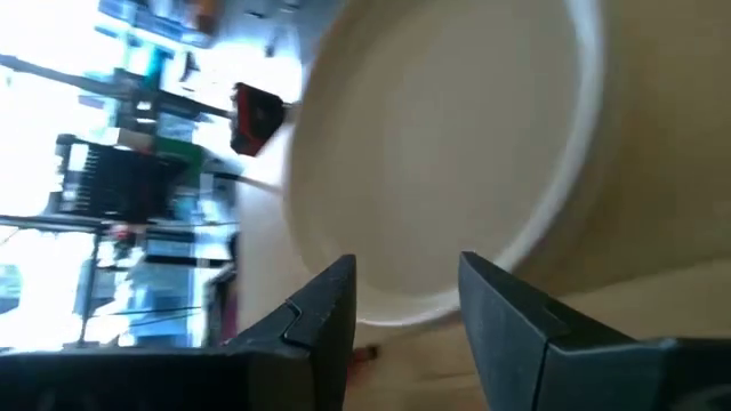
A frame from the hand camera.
What is the depth value of the surface at (313, 322)? Use metres. Leave out the unit. Answer: 0.06
I need the actual distance from the surface at (67, 292) to the surface at (230, 377), not the on-screen one. Use metres. Leave out the unit. Answer: 3.47
Distance of the surface at (313, 322) relative to the surface at (350, 324)? Use metres. Leave out the unit. Answer: 0.03
Checking: how far is the surface at (86, 307) from my camera right now? Use metres. Leave out the unit. Answer: 2.68
